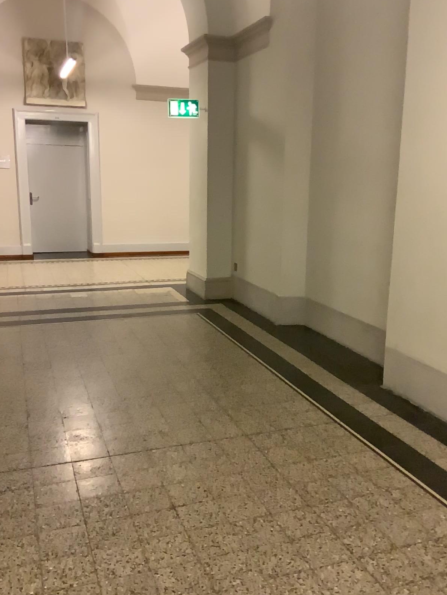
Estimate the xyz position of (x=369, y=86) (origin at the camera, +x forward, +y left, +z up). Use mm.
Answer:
(4684, -1161, 1676)

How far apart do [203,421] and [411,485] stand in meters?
1.33

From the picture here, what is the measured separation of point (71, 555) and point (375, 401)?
2355 millimetres

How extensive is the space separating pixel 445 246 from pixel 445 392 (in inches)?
36.0

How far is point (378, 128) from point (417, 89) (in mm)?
837

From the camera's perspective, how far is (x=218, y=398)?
4.14 m

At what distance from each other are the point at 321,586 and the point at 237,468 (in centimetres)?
96

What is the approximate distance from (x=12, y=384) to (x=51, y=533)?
74.9 inches

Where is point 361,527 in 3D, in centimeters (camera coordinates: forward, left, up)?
(264, -61, -102)

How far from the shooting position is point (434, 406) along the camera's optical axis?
384 centimetres

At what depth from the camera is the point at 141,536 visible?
257cm

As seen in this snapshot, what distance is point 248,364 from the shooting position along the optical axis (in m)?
4.85

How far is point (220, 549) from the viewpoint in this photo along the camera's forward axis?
249 centimetres

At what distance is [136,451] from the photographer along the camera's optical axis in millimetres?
3331

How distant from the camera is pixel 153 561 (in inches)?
94.9

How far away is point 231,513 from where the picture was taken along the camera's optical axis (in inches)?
108

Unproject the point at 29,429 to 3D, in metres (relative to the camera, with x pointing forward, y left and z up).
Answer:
(3.57, 1.15, -0.78)

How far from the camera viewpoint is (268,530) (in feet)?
8.59
